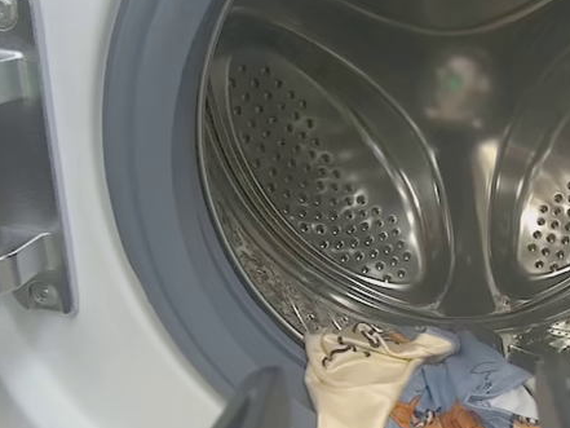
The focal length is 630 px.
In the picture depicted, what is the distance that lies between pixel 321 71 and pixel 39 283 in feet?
1.234

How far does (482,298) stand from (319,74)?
28.2 centimetres

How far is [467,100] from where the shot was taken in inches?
23.15

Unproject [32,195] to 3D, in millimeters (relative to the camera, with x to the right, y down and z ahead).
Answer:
(-104, -6, 300)

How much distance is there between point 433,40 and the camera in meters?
0.574

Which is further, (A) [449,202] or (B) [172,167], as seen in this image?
(A) [449,202]

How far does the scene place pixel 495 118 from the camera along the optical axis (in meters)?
0.590

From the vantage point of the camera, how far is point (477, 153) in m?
0.605

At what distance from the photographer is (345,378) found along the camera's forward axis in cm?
35.5

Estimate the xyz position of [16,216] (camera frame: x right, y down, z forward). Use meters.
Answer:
(-0.111, 0.003, 0.300)

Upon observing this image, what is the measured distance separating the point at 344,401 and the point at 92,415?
0.129 meters

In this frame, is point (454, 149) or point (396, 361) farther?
point (454, 149)

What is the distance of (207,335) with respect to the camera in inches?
12.39

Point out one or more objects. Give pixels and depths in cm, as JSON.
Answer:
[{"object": "metal hinge", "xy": [12, 141], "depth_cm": 28.8}]

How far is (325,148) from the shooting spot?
0.651m

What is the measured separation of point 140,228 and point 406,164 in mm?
379

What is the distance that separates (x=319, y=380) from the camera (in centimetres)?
35.5
